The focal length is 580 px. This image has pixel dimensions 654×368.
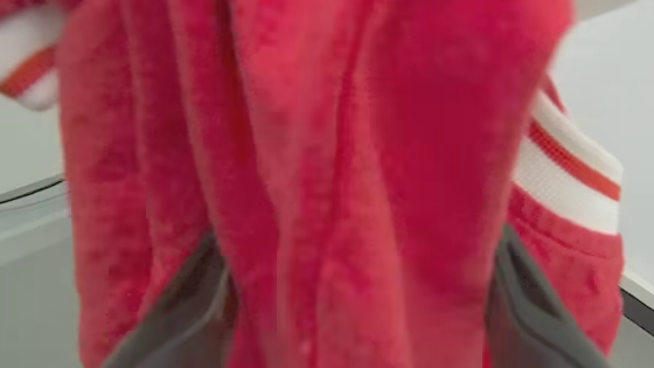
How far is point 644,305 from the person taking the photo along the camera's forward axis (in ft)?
2.445

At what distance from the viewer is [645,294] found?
73.1cm

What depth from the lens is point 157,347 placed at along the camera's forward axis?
0.258 feet

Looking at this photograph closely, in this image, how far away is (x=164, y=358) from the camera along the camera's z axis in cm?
7.7

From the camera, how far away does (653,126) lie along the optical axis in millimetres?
667

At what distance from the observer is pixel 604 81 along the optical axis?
27.86 inches

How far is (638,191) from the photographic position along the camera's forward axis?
71.1 cm

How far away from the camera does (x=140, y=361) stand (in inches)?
3.00
